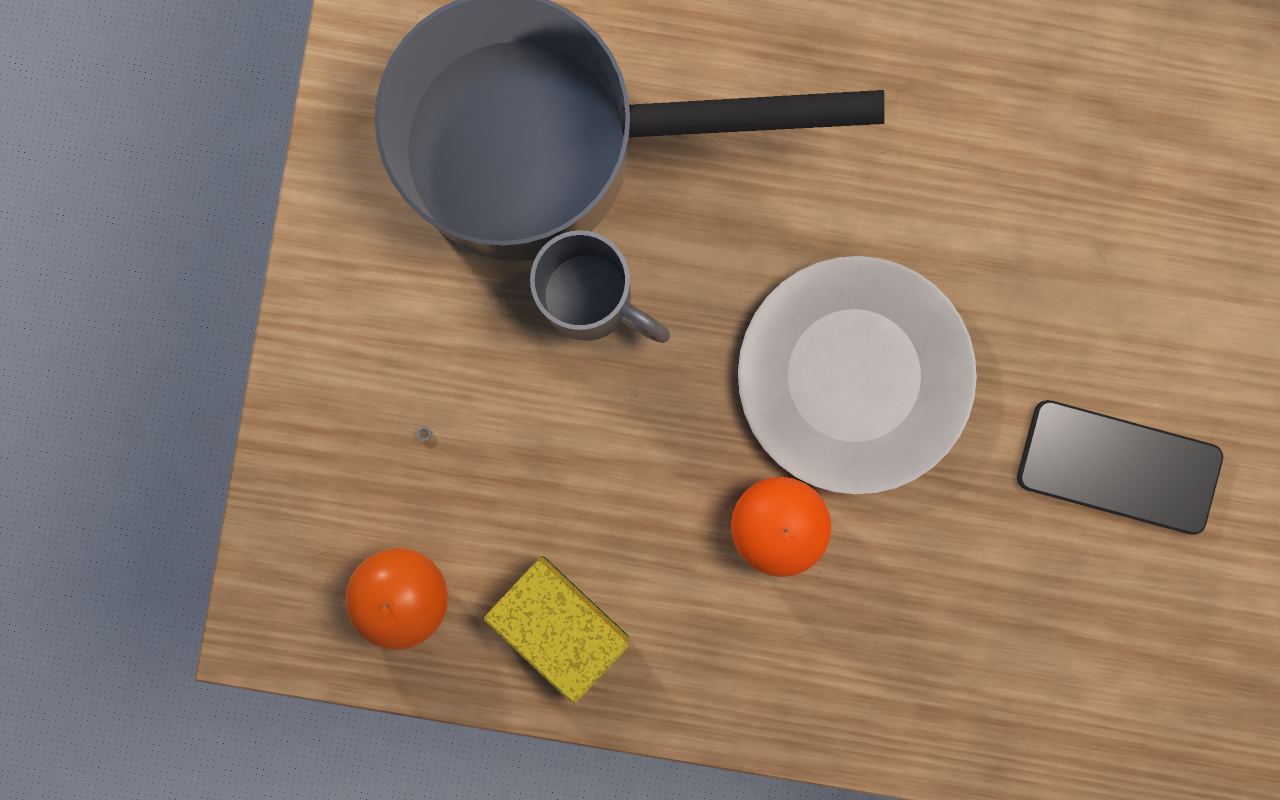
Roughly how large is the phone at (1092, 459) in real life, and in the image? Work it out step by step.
Real size ≈ 14.1 cm
Endpoints: (1026, 441), (1213, 492)
Size in pixels = √((1213 - 1026)² + (492 - 441)²) = 194 px
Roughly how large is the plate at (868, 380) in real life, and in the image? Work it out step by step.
Real size ≈ 17.1 cm
Endpoints: (751, 322), (963, 428)
Size in pixels = √((963 - 751)² + (428 - 322)²) = 237 px
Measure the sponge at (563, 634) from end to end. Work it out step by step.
Real size ≈ 8.8 cm
Endpoints: (512, 586), (603, 672)
Size in pixels = √((603 - 512)² + (672 - 586)²) = 125 px
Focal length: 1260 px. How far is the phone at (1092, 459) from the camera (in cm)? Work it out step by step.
Depth = focal length · real size / size in pixels = 1260 · 14.1 / 194 = 91.6 cm
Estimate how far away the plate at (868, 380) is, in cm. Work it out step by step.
Depth = focal length · real size / size in pixels = 1260 · 17.1 / 237 = 90.9 cm
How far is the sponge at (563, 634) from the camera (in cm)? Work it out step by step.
Depth = focal length · real size / size in pixels = 1260 · 8.8 / 125 = 88.7 cm
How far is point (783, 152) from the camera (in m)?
0.931
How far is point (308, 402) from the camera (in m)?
0.926
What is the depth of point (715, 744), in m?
0.920
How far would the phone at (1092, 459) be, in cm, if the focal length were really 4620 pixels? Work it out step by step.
Depth = focal length · real size / size in pixels = 4620 · 14.1 / 194 = 335.8 cm
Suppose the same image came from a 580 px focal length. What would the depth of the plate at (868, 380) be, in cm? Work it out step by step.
Depth = focal length · real size / size in pixels = 580 · 17.1 / 237 = 41.8 cm
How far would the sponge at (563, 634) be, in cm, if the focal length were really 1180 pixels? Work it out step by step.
Depth = focal length · real size / size in pixels = 1180 · 8.8 / 125 = 83.1 cm
